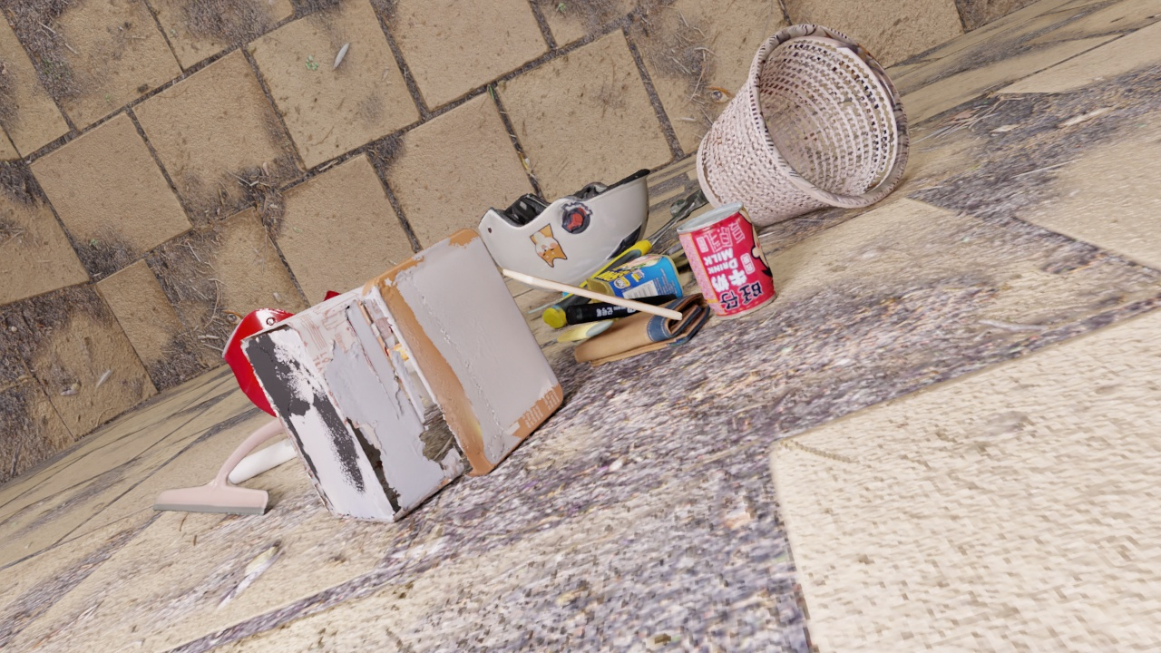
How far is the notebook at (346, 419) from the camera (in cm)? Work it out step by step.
Endpoints: (312, 388), (372, 437)
Real size ~ 11.1 cm
Size in pixels = sqrt((372 - 312)**2 + (437 - 388)**2) = 77 px
Focal length ~ 830 px
Depth = focal length * real size / size in pixels = 830 * 11.1 / 77 = 119.6 cm
